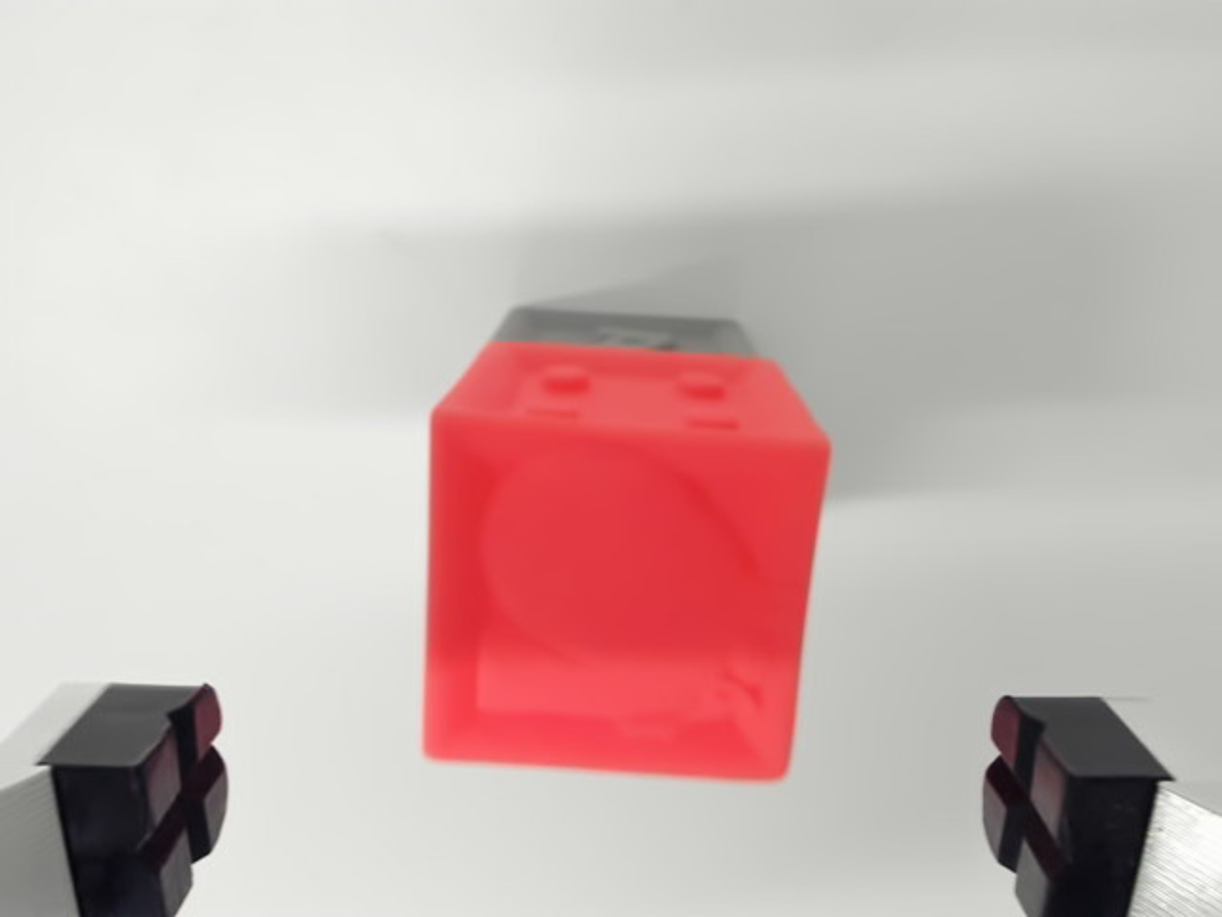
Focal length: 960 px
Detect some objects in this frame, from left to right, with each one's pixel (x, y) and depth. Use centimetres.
gray box: [524, 323], 22.5 cm
red plastic cube: [623, 541], 13.6 cm

